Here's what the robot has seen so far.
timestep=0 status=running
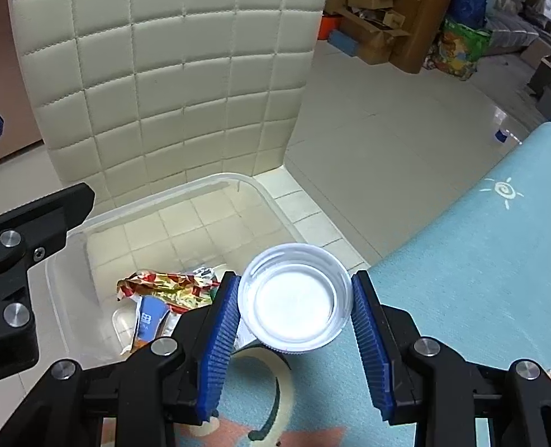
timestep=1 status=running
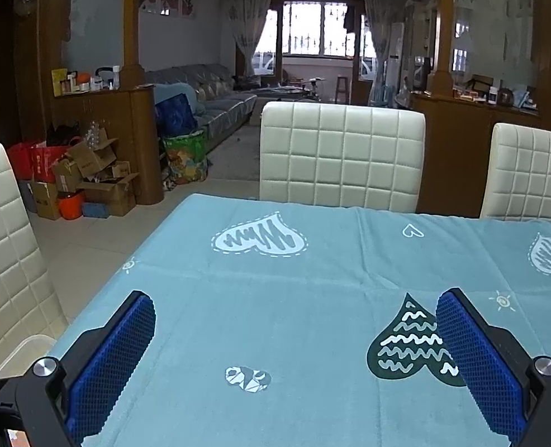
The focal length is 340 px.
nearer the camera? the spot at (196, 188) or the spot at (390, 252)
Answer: spot at (390, 252)
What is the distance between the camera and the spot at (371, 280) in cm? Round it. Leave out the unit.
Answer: 51
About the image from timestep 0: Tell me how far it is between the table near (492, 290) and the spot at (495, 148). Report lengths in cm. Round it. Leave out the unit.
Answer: 188
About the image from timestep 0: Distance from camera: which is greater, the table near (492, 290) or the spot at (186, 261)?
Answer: spot at (186, 261)
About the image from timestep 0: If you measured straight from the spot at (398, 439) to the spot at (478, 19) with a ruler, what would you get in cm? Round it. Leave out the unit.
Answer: 272
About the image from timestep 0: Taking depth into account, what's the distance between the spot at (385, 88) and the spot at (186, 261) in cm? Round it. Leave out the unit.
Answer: 168
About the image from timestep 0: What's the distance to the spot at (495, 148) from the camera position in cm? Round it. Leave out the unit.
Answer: 164
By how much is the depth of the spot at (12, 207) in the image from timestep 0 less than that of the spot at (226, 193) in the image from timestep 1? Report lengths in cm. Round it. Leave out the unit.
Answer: 165
